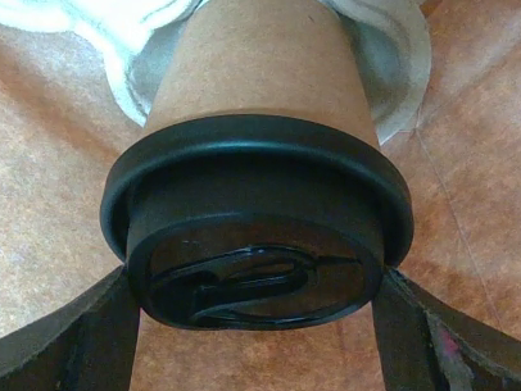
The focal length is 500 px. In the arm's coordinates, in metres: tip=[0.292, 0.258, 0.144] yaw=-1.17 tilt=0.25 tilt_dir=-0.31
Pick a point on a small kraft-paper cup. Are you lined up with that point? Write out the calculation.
Small kraft-paper cup: at (259, 67)
Where the gripper would land: (256, 278)
Offset right in the picture ~ 0.006 m
Offset up in the picture ~ 0.054 m
Picture right, in the arm's axes = (cos(yaw), sin(yaw)) = (cos(-1.17), sin(-1.17)) = (0.390, -0.921)
Picture up, in the arm's axes = (-sin(yaw), cos(yaw)) = (0.921, 0.390)
Move = offset right * picture right + offset up * picture up = 0.006 * (0.390, -0.921) + 0.054 * (0.921, 0.390) = (0.052, 0.016) m
Goal = tip + move = (0.292, 0.258) + (0.052, 0.016) = (0.344, 0.274) m
Distance to move = sqrt(0.052**2 + 0.016**2) = 0.054 m
Lined up (within 0.02 m)? 0.054 >= 0.02, so no
